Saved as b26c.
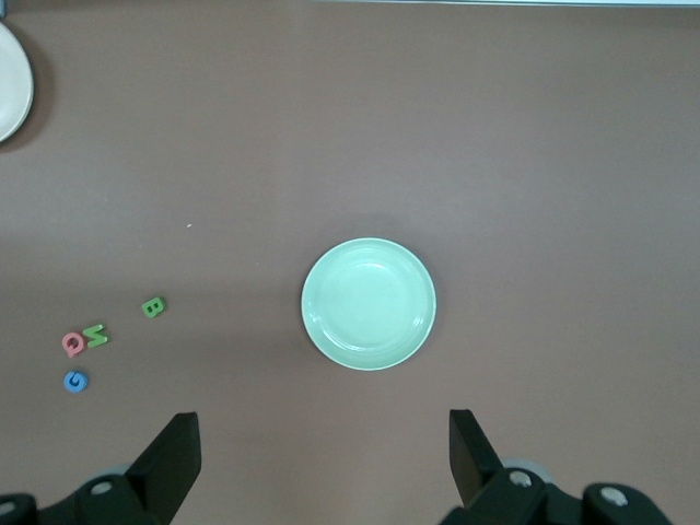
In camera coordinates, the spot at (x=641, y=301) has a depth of sixty-five centimetres.
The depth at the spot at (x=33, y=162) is sixty-four centimetres.
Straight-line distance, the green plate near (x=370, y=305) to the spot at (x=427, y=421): twenty centimetres.
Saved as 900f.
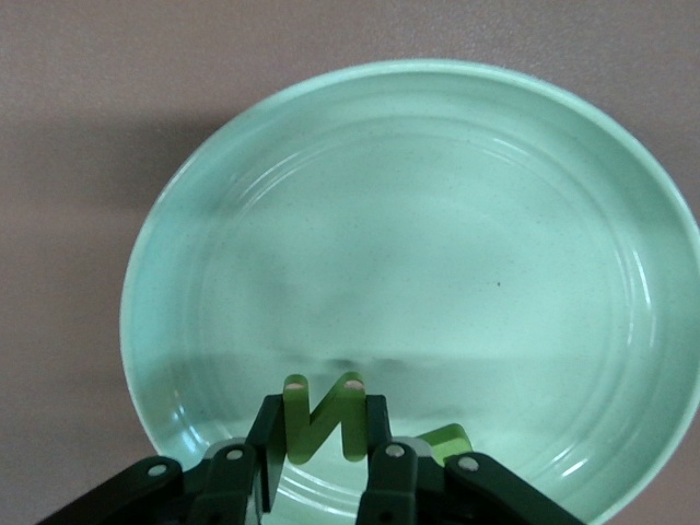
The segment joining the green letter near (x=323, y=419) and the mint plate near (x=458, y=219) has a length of eight centimetres.
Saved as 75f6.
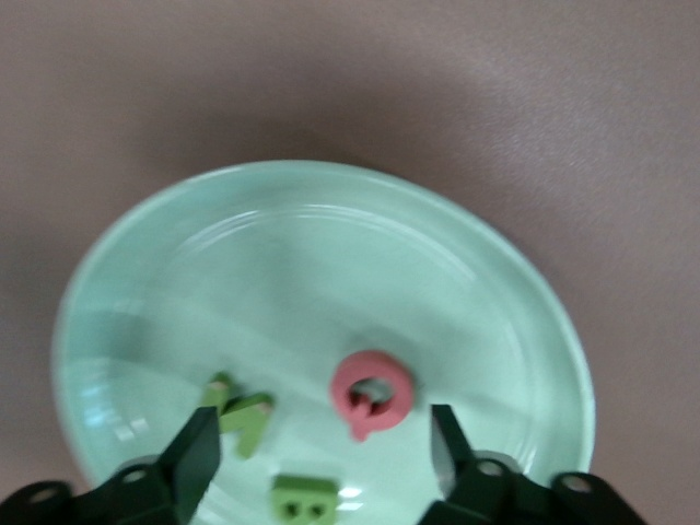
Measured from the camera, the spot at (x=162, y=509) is nine centimetres away.
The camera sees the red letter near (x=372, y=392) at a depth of seventeen centimetres.
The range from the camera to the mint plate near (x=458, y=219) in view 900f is fifteen centimetres.
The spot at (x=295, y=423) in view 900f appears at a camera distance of fifteen centimetres.
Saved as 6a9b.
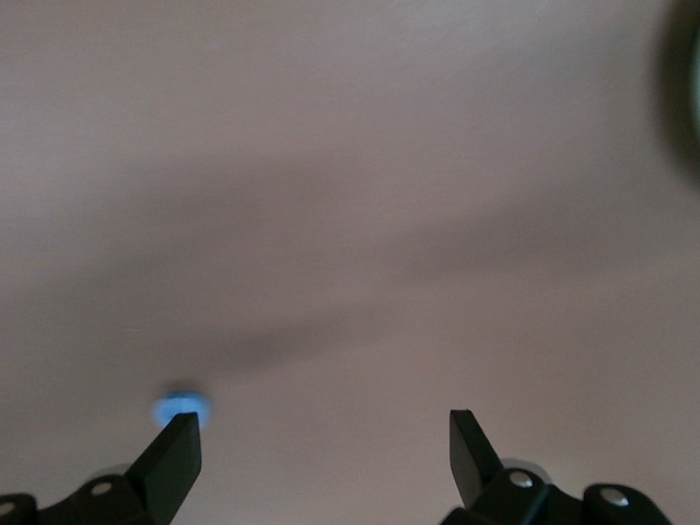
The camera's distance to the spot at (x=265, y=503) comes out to thirty-four centimetres.
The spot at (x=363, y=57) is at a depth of twenty-three centimetres.
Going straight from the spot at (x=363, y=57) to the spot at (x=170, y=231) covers fifteen centimetres.
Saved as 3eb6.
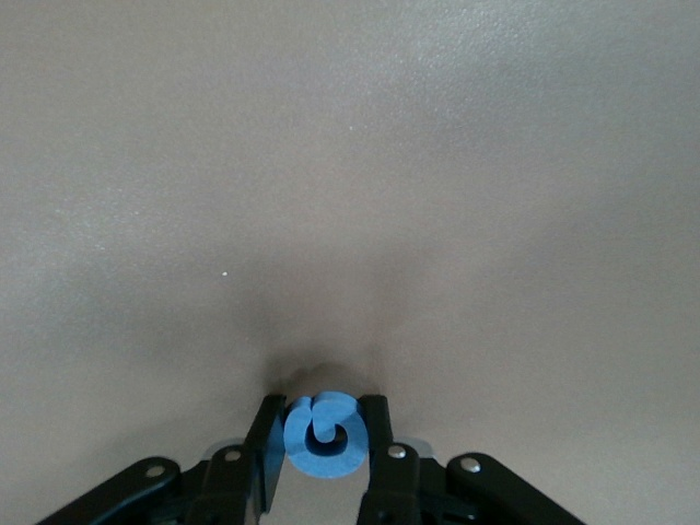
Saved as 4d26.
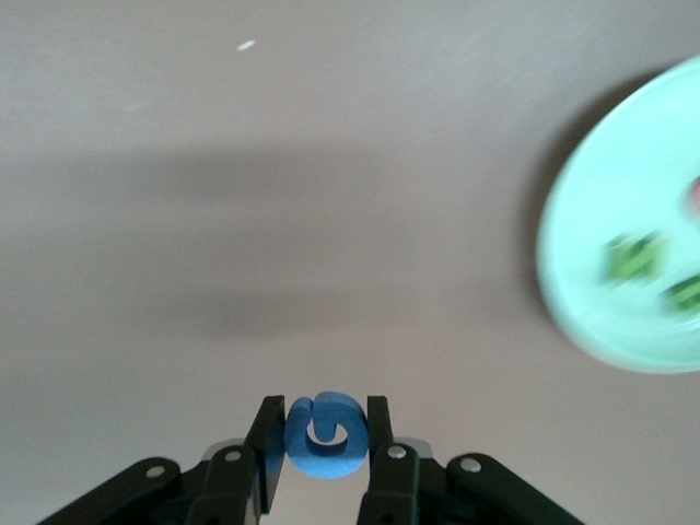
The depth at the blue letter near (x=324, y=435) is fifteen centimetres.
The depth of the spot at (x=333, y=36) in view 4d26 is twenty-four centimetres.
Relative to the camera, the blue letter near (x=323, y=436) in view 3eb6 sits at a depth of fifteen centimetres.
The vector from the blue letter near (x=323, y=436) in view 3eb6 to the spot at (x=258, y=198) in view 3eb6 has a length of nine centimetres.
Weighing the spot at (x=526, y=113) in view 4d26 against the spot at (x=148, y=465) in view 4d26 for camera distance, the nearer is the spot at (x=148, y=465) in view 4d26.
